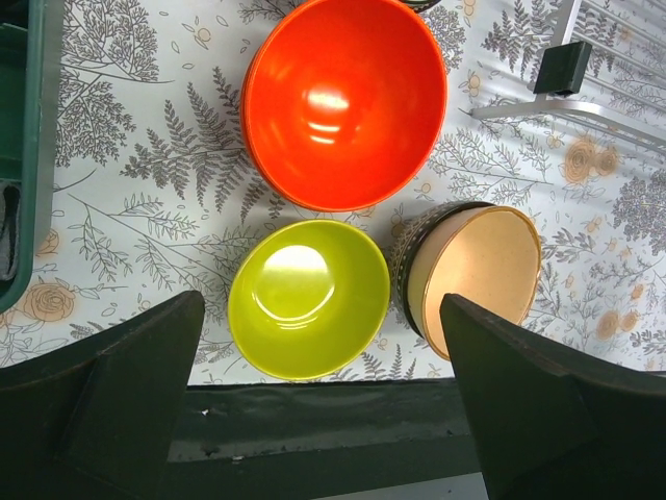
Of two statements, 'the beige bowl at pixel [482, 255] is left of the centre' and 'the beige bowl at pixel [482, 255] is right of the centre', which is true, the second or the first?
the second
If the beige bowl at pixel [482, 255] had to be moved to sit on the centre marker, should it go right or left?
left
